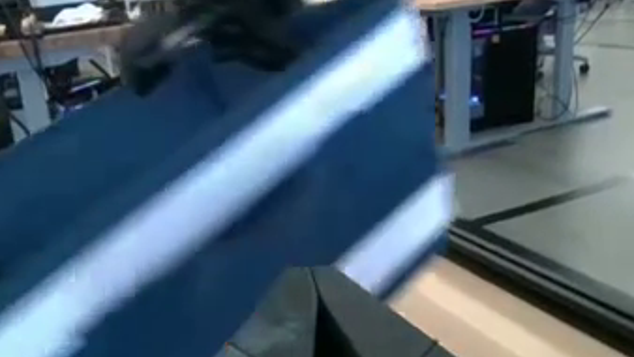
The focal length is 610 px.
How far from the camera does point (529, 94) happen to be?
3.371 meters

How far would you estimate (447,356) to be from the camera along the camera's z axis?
72mm

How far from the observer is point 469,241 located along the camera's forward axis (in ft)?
1.720

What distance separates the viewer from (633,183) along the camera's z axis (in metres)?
2.557

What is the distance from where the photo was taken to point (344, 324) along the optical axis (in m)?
0.082

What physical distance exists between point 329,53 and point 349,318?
17.4cm

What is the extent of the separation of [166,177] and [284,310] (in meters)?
0.139

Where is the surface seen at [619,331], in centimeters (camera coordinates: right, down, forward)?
(19.2, 9.8, 40.3)

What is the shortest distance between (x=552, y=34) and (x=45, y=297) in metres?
3.487

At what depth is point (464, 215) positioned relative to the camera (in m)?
2.367

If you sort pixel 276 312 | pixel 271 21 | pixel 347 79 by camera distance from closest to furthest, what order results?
pixel 276 312
pixel 347 79
pixel 271 21

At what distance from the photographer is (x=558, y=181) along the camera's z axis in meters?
2.632

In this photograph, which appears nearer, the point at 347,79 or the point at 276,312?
the point at 276,312

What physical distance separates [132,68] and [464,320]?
282mm

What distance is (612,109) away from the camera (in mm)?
3501

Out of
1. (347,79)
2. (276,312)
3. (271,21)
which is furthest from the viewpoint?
(271,21)

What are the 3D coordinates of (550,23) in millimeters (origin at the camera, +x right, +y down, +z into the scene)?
(1199, -801, 3306)

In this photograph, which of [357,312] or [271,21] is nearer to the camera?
[357,312]

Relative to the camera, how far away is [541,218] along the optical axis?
90.33 inches

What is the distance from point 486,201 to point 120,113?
224.2 cm

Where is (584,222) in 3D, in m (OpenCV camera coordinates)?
(0.937, 0.158, 2.243)

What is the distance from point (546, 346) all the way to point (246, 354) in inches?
14.85
